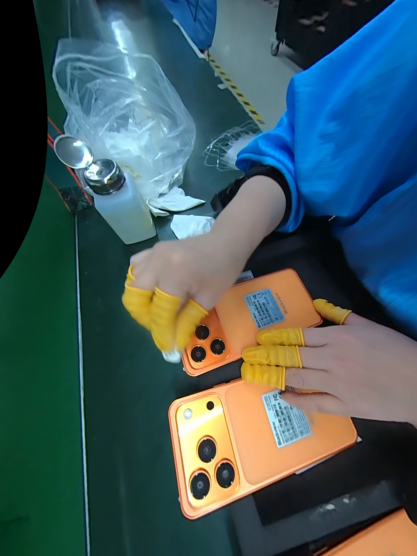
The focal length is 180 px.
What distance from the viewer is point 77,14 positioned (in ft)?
2.84

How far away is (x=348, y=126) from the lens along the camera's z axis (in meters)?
0.15

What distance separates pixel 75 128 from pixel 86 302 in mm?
230

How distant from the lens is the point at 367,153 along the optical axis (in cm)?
14.1

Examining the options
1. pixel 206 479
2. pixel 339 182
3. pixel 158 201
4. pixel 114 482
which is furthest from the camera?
pixel 158 201

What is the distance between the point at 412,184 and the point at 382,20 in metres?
0.13

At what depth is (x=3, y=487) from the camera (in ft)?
1.38

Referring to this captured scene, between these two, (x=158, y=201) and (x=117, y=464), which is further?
(x=158, y=201)

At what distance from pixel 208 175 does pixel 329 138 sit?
211 mm

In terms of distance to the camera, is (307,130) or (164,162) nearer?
(307,130)

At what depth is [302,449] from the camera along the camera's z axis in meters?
0.16

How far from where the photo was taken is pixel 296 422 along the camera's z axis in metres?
0.16

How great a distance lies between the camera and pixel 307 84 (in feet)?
0.50

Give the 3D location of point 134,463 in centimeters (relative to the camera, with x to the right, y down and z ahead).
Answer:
(-7.8, 19.4, 18.4)

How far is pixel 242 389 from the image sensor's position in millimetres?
167

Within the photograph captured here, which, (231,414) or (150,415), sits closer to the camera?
(231,414)

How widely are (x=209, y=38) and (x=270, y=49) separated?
121.4cm

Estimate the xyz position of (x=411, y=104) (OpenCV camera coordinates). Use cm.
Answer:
(13.1, -11.2, 11.5)

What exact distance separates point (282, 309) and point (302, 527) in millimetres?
172

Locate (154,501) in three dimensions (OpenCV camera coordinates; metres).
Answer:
(-0.053, 0.220, 0.173)

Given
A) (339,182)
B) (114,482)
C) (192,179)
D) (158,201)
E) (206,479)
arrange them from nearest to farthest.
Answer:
1. (206,479)
2. (339,182)
3. (114,482)
4. (158,201)
5. (192,179)

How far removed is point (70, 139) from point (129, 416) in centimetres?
31.2

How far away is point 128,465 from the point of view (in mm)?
184
